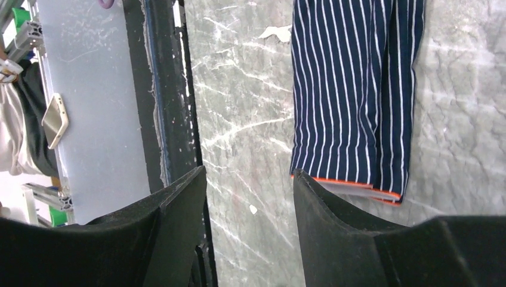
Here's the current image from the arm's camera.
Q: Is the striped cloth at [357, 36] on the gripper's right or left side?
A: right
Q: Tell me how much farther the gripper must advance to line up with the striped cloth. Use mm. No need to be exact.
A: 93
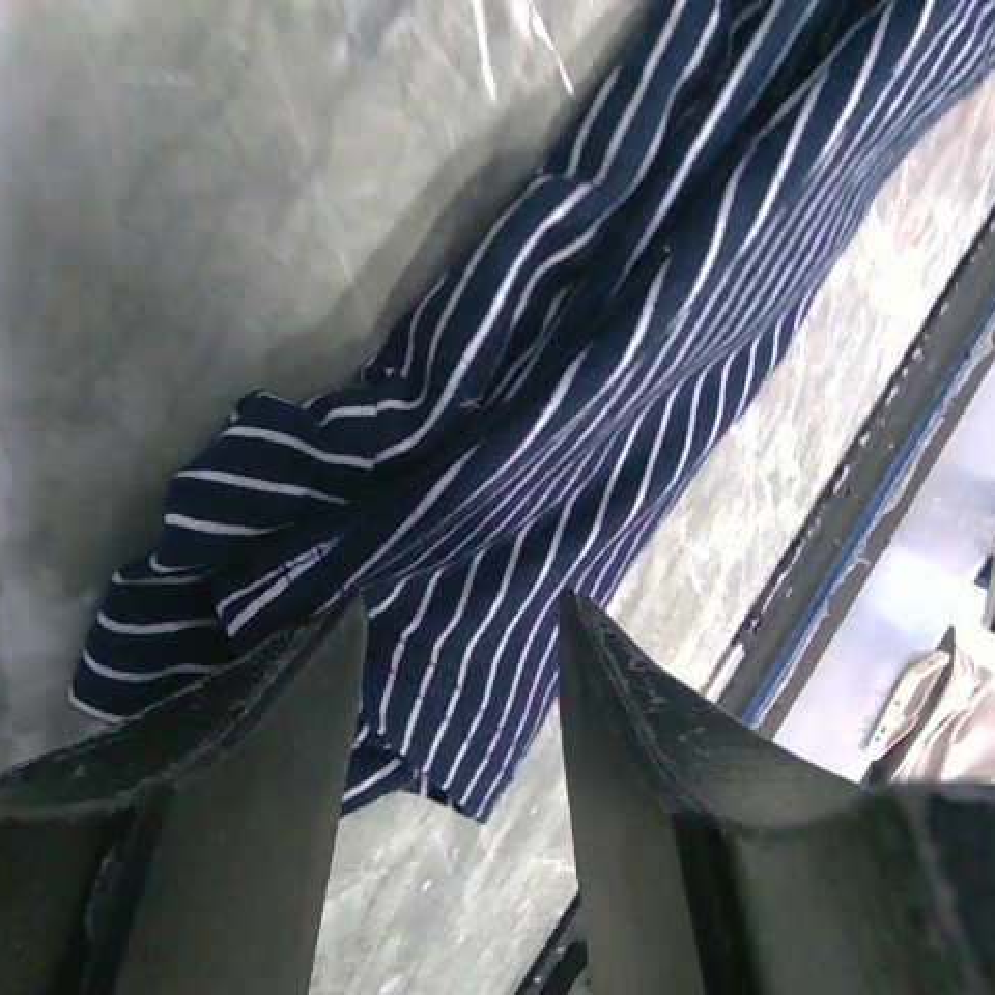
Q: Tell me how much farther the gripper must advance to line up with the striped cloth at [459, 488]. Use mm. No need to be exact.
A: 11
